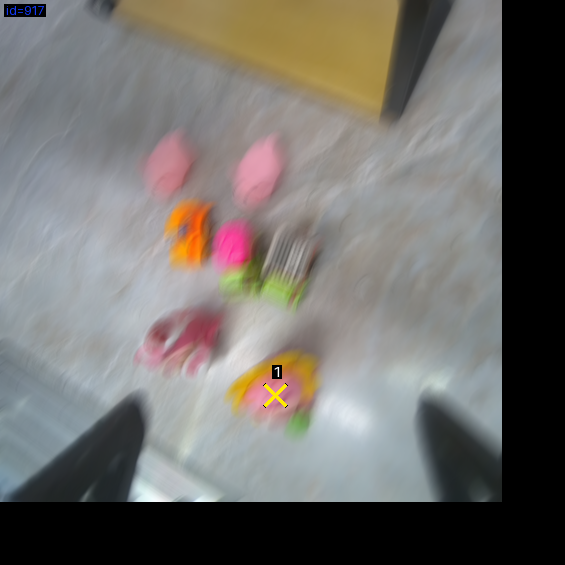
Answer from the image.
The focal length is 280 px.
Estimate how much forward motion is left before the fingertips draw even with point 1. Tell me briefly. 2.0 in or so.
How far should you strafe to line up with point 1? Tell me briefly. 0.1 in to the left, roughly.
